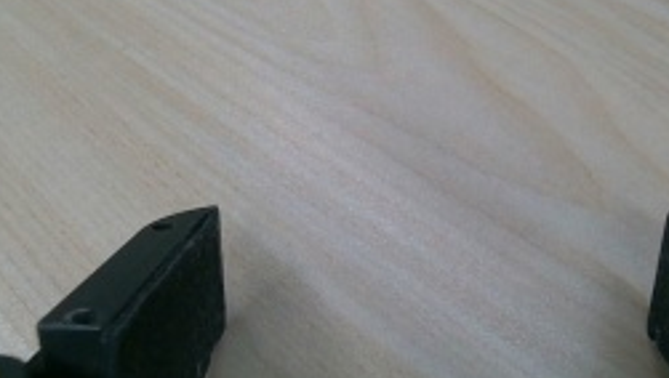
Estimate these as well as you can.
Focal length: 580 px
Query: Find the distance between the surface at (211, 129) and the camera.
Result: 12.8 centimeters
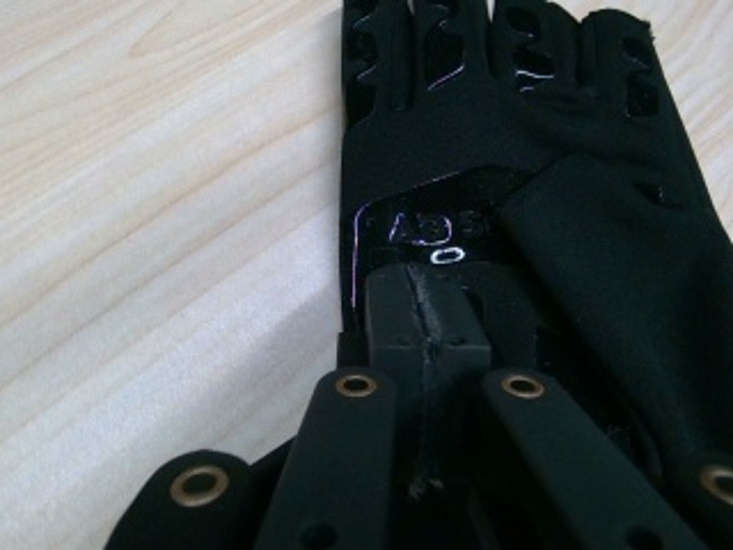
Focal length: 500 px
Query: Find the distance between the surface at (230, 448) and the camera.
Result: 10.5 centimeters
